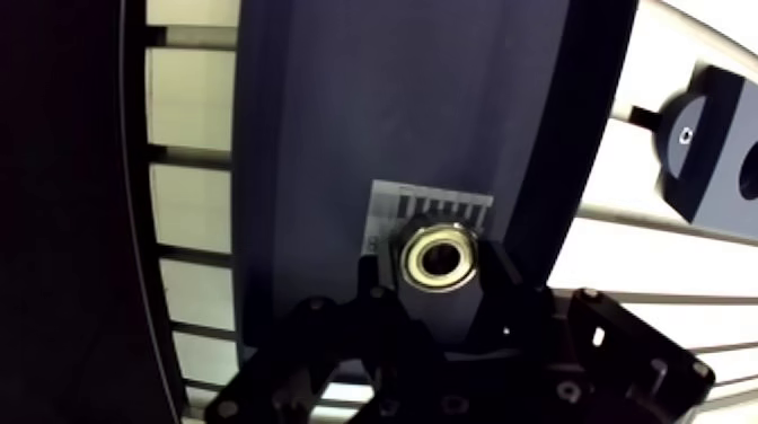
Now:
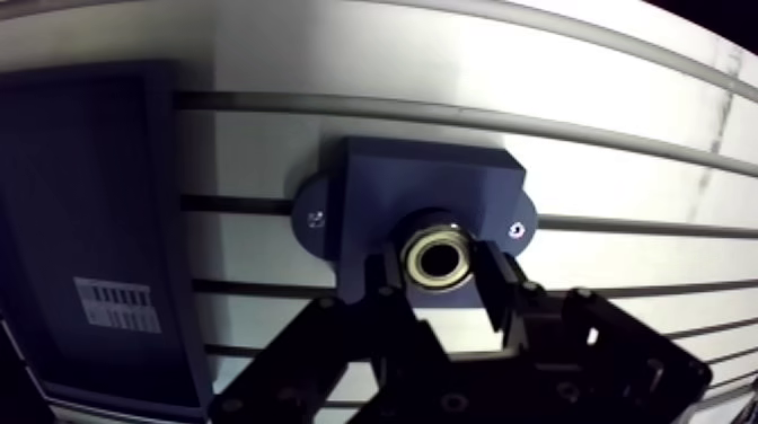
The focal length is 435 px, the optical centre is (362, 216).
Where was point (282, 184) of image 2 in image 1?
[665, 97]
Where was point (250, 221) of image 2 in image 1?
[624, 130]
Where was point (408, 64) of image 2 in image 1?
out of view
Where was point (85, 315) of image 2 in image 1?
[360, 241]
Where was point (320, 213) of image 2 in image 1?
[690, 132]
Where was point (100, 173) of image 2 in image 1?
[495, 32]
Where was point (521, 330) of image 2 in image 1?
on the gripper
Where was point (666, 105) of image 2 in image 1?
out of view
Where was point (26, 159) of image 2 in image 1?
out of view
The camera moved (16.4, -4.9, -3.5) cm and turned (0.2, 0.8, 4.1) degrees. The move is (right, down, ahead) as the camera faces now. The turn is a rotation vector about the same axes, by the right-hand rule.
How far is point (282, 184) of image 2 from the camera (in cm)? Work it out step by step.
In image 1: (665, 97)
Lens distortion: too large to triangulate
Depth by eye ≈ 19.4 cm
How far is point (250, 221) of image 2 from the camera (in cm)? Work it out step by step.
In image 1: (624, 130)
Lens distortion: too large to triangulate
Depth by eye ≈ 20.2 cm
